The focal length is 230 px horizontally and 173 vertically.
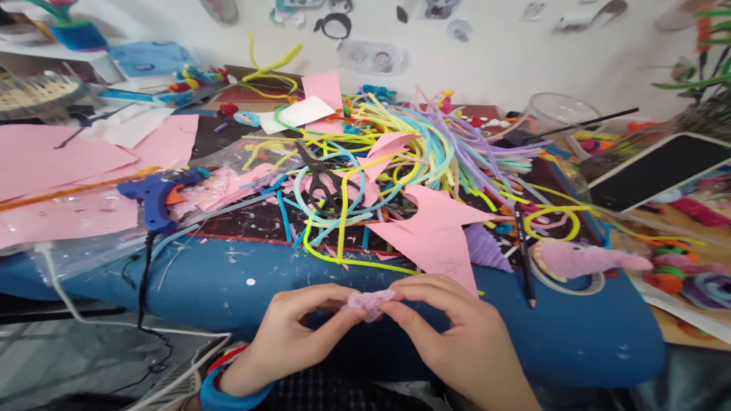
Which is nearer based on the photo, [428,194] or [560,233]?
[428,194]

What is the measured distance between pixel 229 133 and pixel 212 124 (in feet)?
0.138

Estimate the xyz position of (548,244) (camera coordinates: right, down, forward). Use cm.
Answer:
(22.5, 6.6, 32.6)

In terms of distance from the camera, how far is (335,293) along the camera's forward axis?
18.5 centimetres

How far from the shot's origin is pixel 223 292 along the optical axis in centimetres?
24.3

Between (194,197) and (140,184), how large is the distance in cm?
6.2

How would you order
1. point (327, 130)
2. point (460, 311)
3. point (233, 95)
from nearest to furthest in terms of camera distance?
point (460, 311)
point (327, 130)
point (233, 95)

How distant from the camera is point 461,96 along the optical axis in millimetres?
607

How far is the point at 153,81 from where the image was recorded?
16.06 inches

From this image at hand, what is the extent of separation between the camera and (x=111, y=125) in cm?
33.6

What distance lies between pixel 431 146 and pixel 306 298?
343 millimetres

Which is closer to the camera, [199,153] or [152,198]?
[152,198]

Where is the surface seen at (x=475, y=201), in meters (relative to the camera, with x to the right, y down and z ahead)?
(0.165, -0.008, 0.384)

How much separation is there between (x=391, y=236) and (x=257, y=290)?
0.178 metres

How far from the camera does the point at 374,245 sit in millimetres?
294

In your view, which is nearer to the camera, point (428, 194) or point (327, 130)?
point (428, 194)

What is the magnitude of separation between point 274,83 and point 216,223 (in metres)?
0.471

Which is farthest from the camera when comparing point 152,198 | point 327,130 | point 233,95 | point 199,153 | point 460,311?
point 233,95

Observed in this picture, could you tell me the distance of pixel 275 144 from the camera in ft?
1.223

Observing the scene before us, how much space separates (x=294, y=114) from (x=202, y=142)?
7.06 inches

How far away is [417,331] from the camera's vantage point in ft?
0.568

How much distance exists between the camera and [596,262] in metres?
0.285

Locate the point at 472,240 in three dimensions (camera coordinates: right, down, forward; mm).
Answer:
(135, 61, 322)
